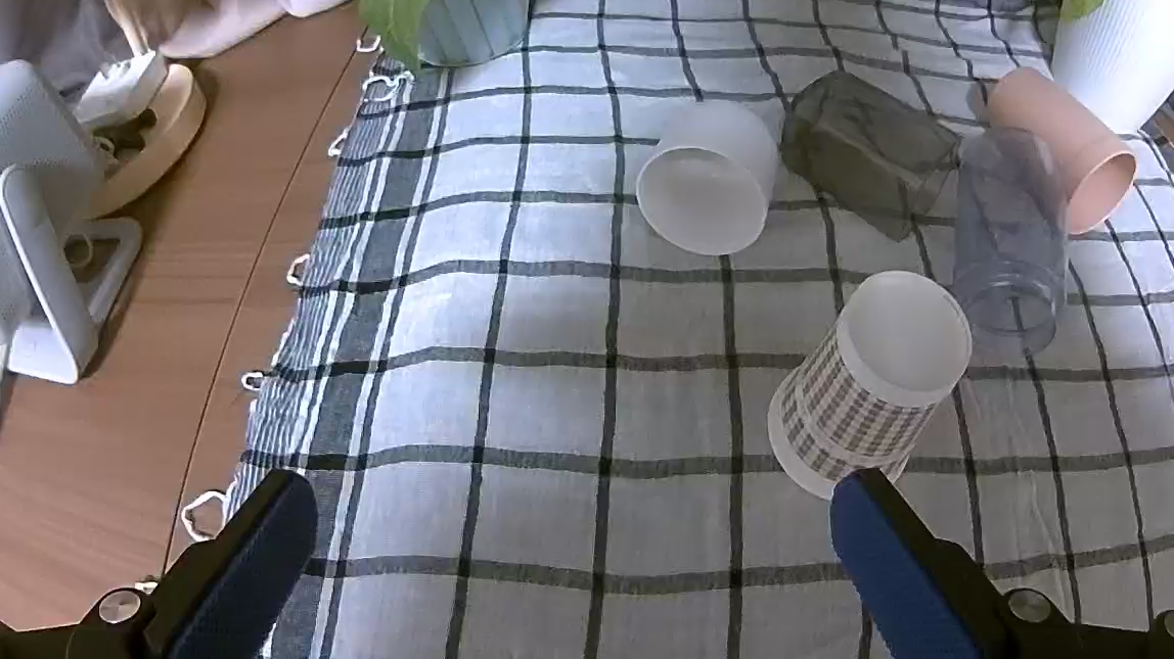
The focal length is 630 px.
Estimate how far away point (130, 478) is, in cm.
29.8
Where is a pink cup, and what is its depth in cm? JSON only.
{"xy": [1063, 145], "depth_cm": 30.0}
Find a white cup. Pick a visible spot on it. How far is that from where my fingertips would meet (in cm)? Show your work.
Where the fingertips would meet: at (572, 458), depth ≈ 13.1 cm
White cup: at (710, 191), depth ≈ 31.2 cm
Ahead = object depth - fingertip depth = 31.2 - 13.1 = 18.1 cm
Right of the fingertips ≈ 7.0 cm
Down from the fingertips ≈ -8.8 cm
Distance = √(ahead² + right² + down²) = √(18.1² + 7.0² + (-8.8)²) = 21.3 cm
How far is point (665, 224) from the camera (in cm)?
33.9
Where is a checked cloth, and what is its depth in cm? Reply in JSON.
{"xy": [582, 421], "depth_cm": 29.6}
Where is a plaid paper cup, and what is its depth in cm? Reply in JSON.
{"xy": [873, 380], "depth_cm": 20.0}
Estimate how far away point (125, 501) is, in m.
0.290
